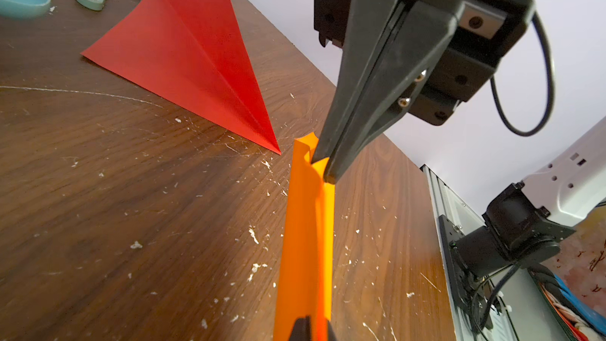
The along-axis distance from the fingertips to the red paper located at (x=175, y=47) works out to 25.7 cm.
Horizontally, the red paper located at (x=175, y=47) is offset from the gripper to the left.
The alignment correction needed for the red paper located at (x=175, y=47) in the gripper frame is 15.1 cm left and 8.0 cm up.
